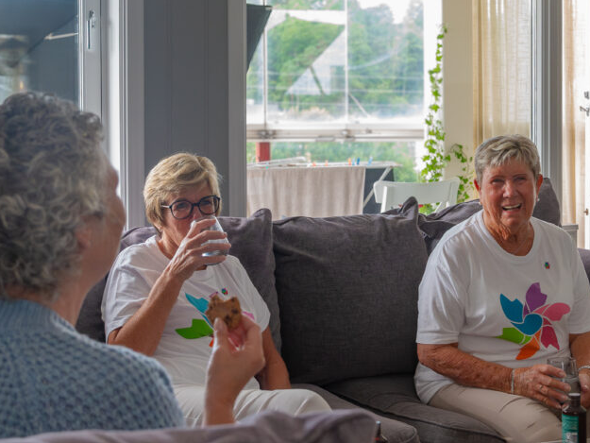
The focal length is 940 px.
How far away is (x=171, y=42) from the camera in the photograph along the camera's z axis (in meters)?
3.14

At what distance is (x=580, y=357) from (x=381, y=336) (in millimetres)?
585

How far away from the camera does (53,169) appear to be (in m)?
1.01

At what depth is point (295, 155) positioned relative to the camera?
370cm

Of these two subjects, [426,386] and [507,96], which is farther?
[507,96]

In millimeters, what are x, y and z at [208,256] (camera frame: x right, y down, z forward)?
(-201, 81, 2210)

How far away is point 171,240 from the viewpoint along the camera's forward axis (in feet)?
8.07

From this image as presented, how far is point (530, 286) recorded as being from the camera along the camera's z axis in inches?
103

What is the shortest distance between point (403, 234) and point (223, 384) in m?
1.87

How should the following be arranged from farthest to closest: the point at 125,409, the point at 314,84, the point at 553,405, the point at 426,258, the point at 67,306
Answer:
the point at 314,84, the point at 426,258, the point at 553,405, the point at 67,306, the point at 125,409

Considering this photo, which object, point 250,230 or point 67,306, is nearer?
point 67,306

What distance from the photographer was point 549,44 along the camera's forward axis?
12.8 feet

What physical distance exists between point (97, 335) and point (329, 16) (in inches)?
71.7

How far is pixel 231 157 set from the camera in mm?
3251

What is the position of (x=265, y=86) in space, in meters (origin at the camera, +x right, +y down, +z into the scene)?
(-0.11, -0.50, 3.52)

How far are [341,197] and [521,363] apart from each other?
52.9 inches

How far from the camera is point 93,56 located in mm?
3172

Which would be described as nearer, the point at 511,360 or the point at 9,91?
the point at 511,360

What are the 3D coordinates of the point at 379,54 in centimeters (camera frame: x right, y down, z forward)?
(36, -72, 404)

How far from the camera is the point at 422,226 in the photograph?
3094mm

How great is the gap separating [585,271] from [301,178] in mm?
1169

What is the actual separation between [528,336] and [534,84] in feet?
5.49

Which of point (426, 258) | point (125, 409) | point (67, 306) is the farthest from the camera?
point (426, 258)
